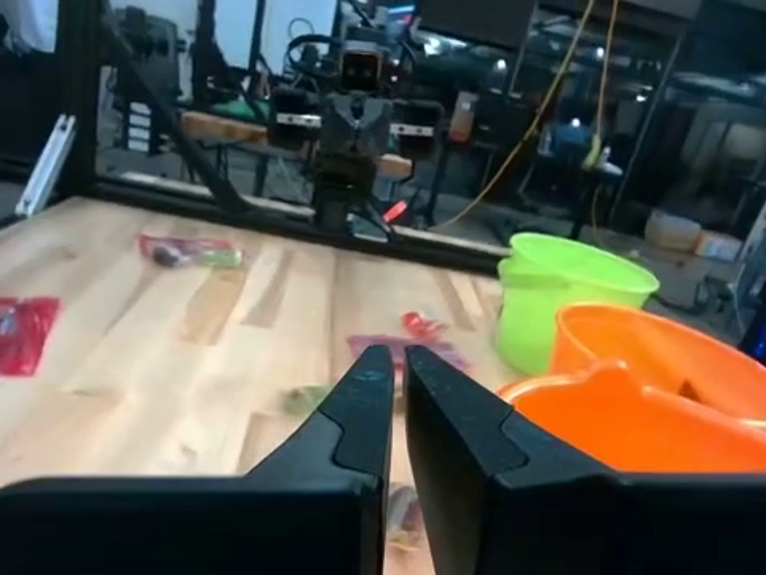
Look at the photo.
In this image, the red packet at x=7, y=337 sits on the gripper's left.
In this image, the orange bucket at x=685, y=364 sits on the gripper's right.
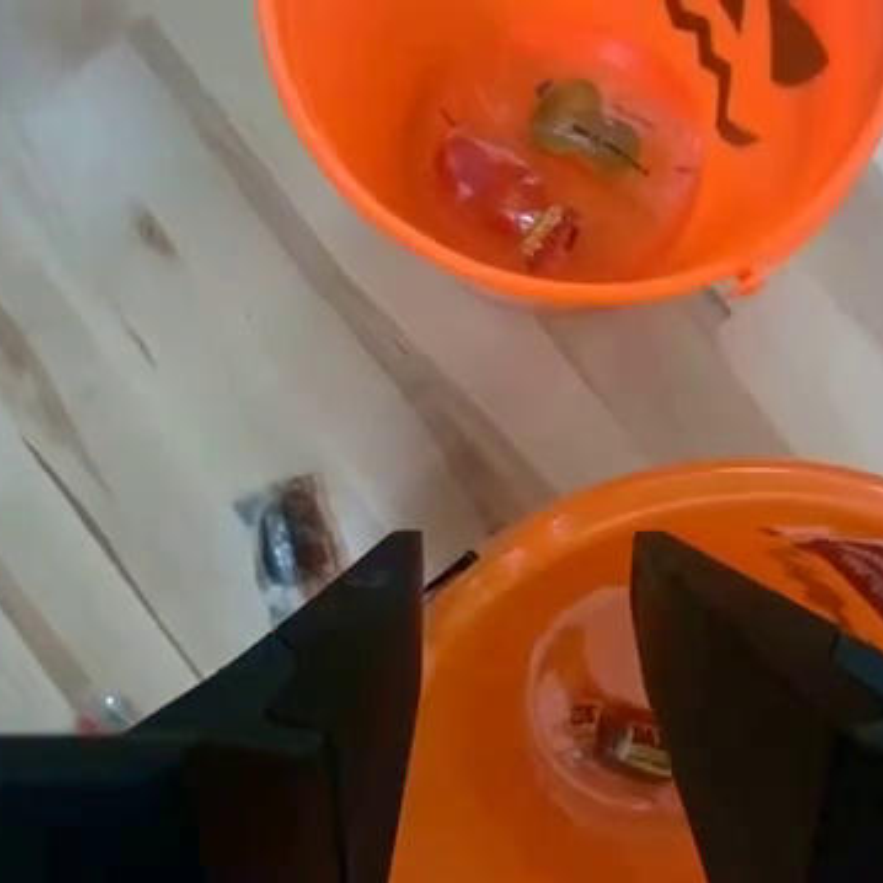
In this image, the orange bucket at x=362, y=52 sits on the gripper's left.
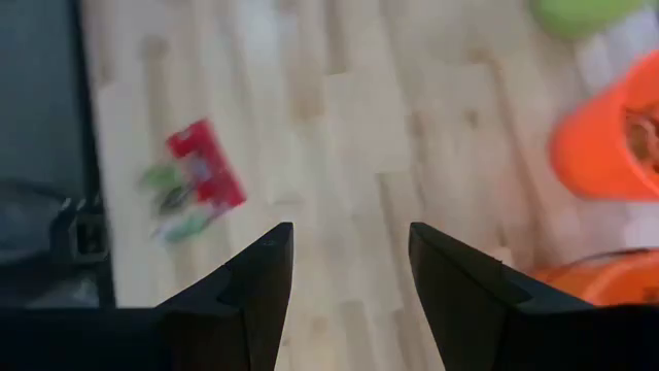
In this image, the orange bucket at x=602, y=170 sits on the gripper's right.
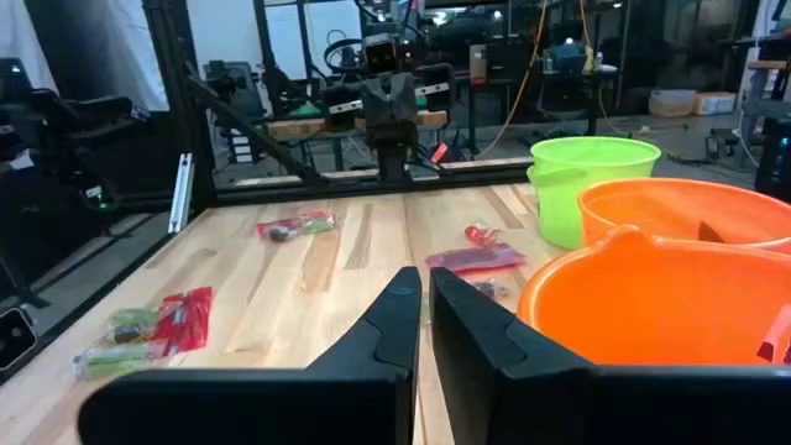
In this image, the red packet at x=182, y=325 sits on the gripper's left.
